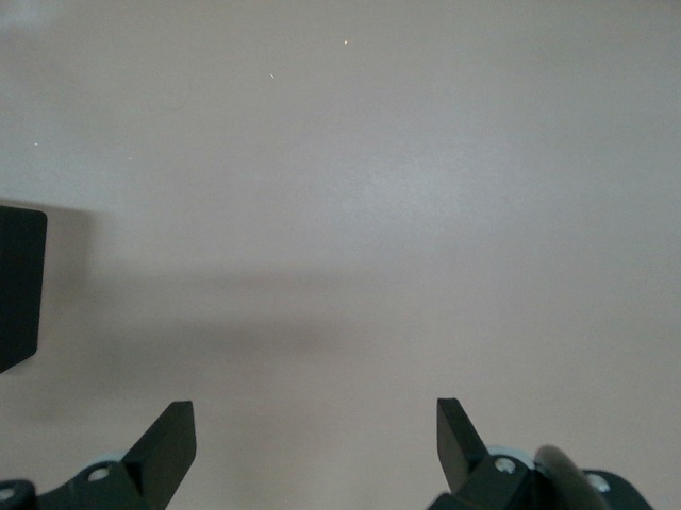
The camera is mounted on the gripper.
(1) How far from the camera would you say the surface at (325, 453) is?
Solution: About 24.7 inches.
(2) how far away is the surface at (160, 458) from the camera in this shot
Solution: Roughly 4.8 inches from the viewpoint.
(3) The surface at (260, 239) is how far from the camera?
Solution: The depth is 24.0 inches.
